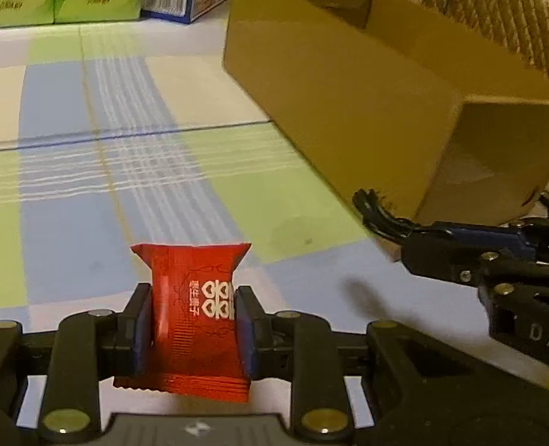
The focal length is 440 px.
[request] Identify whichever of the red candy packet at (197, 314) and the cardboard box at (383, 96) lies farther from the camera.
[reply] cardboard box
[request] So how far away from us is the point at (447, 183) in this picture, in centimetres?
[reply] 26.3
[request] Along the viewing direction, how far away is the chair at (507, 19), in centimetres?
[reply] 70.9
[request] camera to the point at (219, 122) distance pls
I need it in centimetres.
[reply] 39.5
[request] Where along the depth axis is the point at (48, 290), counting from the camera, in centimetres?
[reply] 21.7
